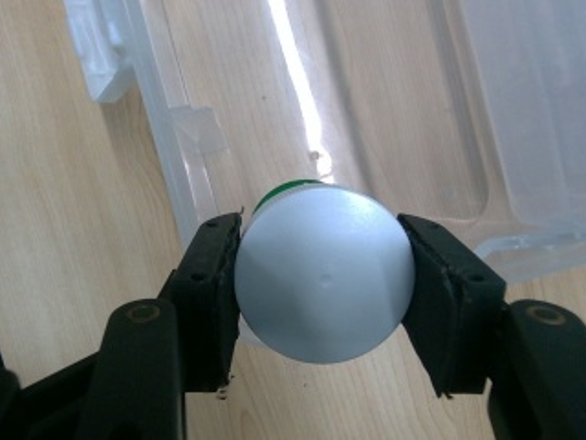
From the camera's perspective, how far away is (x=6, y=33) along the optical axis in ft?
0.768

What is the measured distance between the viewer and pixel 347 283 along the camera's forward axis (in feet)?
0.288

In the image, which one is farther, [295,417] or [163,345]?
[295,417]

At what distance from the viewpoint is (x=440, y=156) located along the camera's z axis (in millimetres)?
261

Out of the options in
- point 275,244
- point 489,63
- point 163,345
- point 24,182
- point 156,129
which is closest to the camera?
point 163,345

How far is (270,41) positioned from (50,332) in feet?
0.745

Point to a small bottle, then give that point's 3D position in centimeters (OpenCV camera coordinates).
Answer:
[321, 275], at (0.6, 1.2, 8.7)

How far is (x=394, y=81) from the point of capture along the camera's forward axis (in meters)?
0.257

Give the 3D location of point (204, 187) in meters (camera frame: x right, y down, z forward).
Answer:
(-0.056, -0.020, 0.247)

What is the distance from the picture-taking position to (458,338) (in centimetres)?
7.4

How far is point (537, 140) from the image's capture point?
0.878 ft

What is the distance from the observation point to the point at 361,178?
256mm

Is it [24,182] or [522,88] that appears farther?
[522,88]

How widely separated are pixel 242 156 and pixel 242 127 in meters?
0.018

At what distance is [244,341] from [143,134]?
0.473 feet

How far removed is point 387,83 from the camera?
0.256m

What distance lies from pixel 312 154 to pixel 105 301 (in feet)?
0.520

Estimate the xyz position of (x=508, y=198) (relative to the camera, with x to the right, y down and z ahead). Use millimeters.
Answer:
(143, -14, 267)
